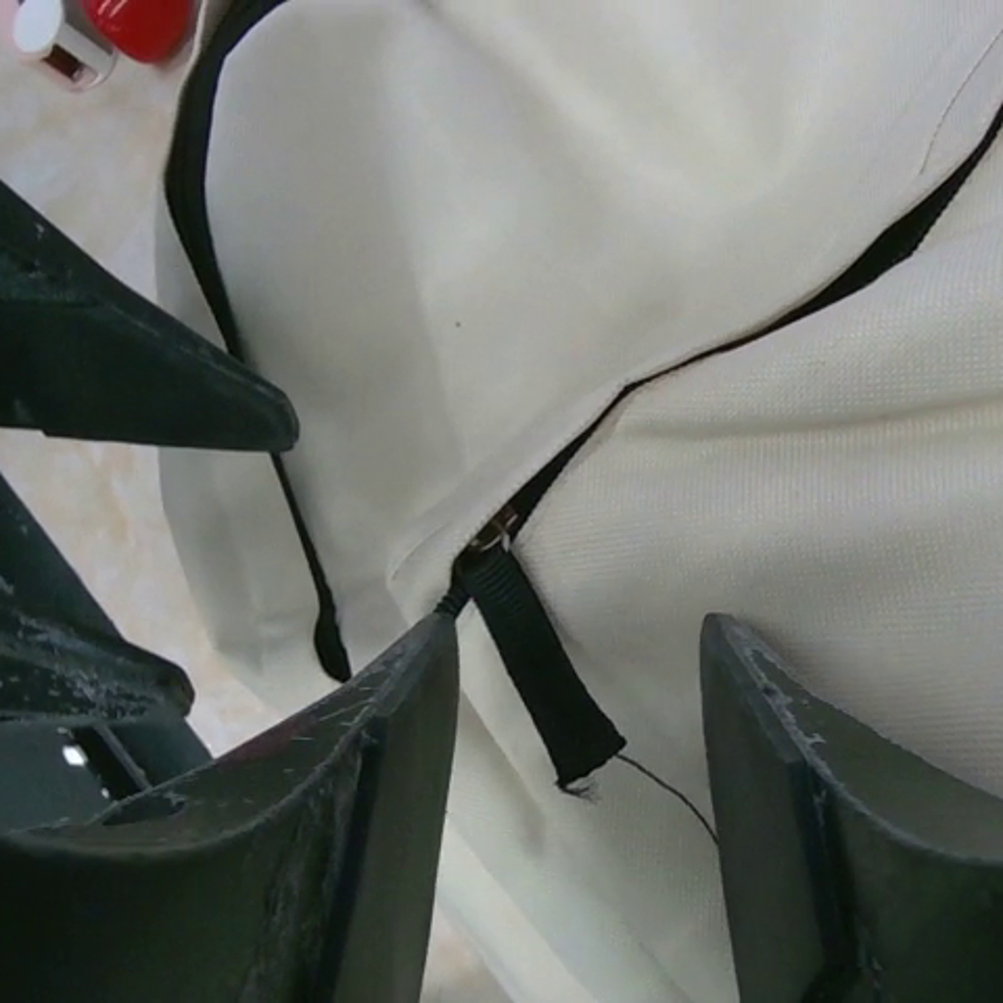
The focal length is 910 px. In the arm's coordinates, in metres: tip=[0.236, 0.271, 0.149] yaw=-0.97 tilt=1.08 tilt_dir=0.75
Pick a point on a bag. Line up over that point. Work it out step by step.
Bag: at (901, 329)
Where the gripper would land: (592, 634)
Offset right in the picture ≈ 0.053 m
Offset up in the picture ≈ 0.047 m
Picture right, in the arm's axes = (cos(yaw), sin(yaw)) = (cos(-0.97), sin(-0.97)) = (0.565, -0.825)
Picture up, in the arm's axes = (-sin(yaw), cos(yaw)) = (0.825, 0.565)
Move = offset right · picture right + offset up · picture up = 0.053 · (0.565, -0.825) + 0.047 · (0.825, 0.565) = (0.069, -0.017) m
New position = tip + move = (0.236, 0.271) + (0.069, -0.017) = (0.305, 0.254) m
Length of the move = √(0.069² + (-0.017)²) = 0.071 m
Lined up before moving (within 0.02 m)? 0.071 ≥ 0.02, so no
